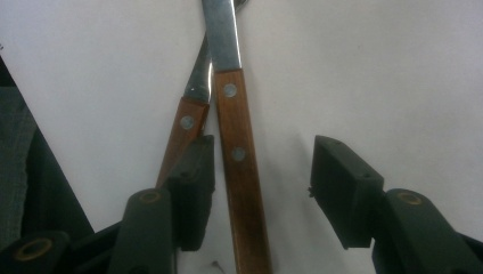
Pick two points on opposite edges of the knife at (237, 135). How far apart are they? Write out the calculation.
Real size ≈ 1.4 cm
Endpoints: (221, 138), (252, 134)
Size in the image = √((252 - 221)² + (138 - 134)²) = 31 px
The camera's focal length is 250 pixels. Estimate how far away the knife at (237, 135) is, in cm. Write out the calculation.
Depth = focal length · real size / size in the image = 250 · 1.4 / 31 = 11.3 cm
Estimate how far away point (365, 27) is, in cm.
11.9
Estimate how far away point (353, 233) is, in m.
0.072
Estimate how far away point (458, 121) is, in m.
0.118
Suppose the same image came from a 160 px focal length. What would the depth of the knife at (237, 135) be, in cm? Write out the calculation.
Depth = focal length · real size / size in the image = 160 · 1.4 / 31 = 7.2 cm
